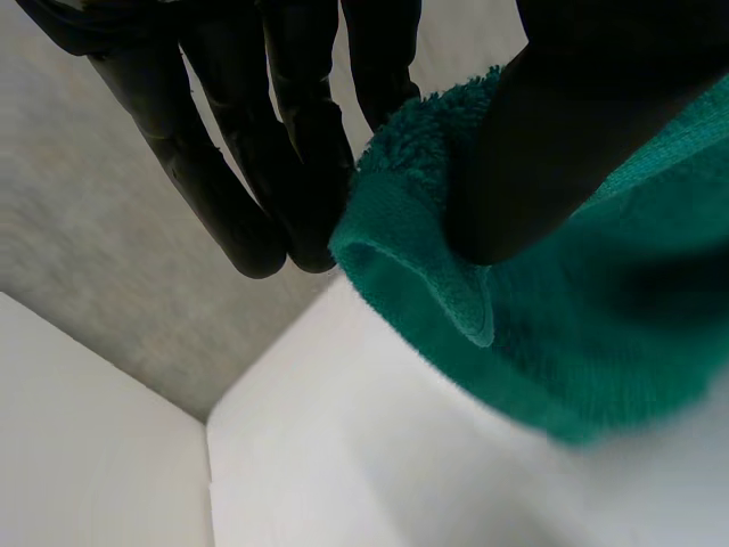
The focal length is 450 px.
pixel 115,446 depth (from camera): 52.9cm.
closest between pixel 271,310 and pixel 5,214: Pixel 5,214.
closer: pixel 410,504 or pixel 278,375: Pixel 410,504.
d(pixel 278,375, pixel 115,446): 22.3cm.
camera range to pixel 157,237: 64.1cm.
